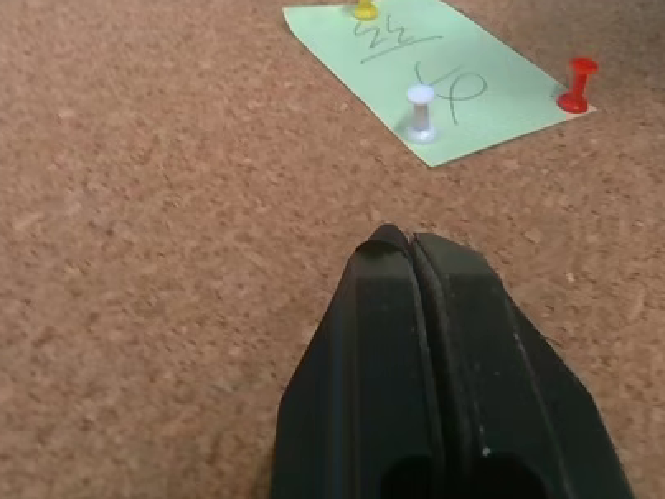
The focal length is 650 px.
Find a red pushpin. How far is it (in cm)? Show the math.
Location: (576, 81)
Endpoints: (570, 112), (588, 59)
Span in pixels = √((588 - 570)² + (112 - 59)²) = 56 px
Physical span ≈ 1.3 cm
Depth = focal length × physical span / span in pixels = 650 × 1.3 / 56 = 15.1 cm
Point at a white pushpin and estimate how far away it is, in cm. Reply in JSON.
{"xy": [418, 111], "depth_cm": 14.4}
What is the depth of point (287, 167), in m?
0.138
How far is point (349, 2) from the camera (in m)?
0.198
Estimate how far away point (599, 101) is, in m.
0.160
